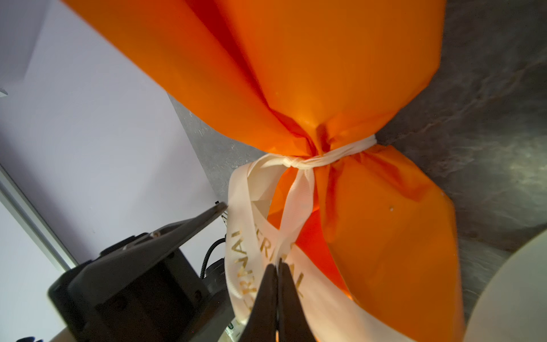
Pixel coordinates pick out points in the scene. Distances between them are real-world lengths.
**Question:** Quick check: how far is pixel (x=132, y=183) from pixel (x=124, y=94)? Roughly is fine. Tell me briefly.
**Answer:** My estimate is 23 cm.

**Question:** Quick check: how far is pixel (x=410, y=154) from pixel (x=105, y=66)? Roughly is fine. Tell me briefly.
**Answer:** My estimate is 70 cm.

**Question:** Quick check: how far is pixel (x=295, y=292) from pixel (x=122, y=86)? Roughly is fine. Tell me briefly.
**Answer:** My estimate is 67 cm.

**Question:** Is pixel (x=105, y=66) less than 100 cm away from where the picture was taken?
**Answer:** yep

**Question:** How much distance separates the camera from pixel (x=132, y=183)? Roughly is fine. Tell me briefly.
**Answer:** That's 56 cm.

**Question:** How far away from the viewer does pixel (x=410, y=154) sit? Roughly is fine. Tell me briefly.
**Answer:** 11 cm or so.

**Question:** depth check: pixel (x=295, y=292) vs pixel (x=50, y=148), which is farther
Tell me briefly.
**Answer:** That's pixel (x=50, y=148).

